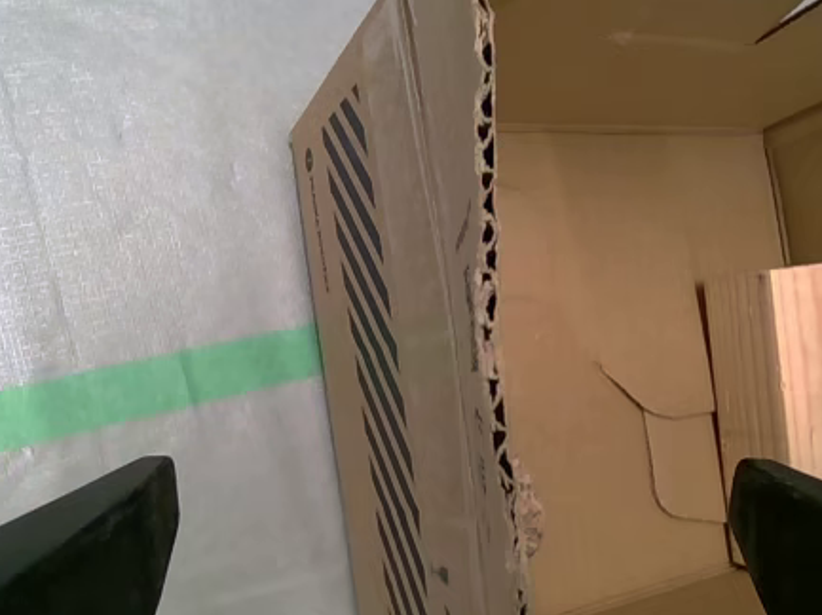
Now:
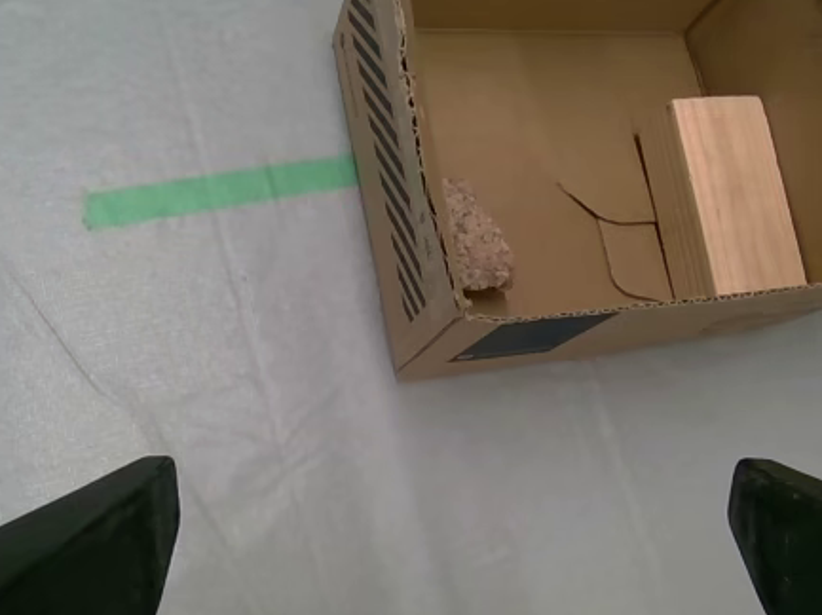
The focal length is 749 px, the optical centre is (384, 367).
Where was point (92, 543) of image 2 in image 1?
on the gripper
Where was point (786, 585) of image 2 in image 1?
on the gripper
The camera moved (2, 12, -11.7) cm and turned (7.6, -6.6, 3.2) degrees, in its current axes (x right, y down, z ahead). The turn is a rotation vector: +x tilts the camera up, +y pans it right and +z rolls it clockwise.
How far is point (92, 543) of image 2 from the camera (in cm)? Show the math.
Same point in image 1: it moves with the camera, so can't triangulate
Depth: about 8.1 cm
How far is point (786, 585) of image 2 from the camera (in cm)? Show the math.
Same point in image 1: it moves with the camera, so can't triangulate
Depth: about 9.3 cm
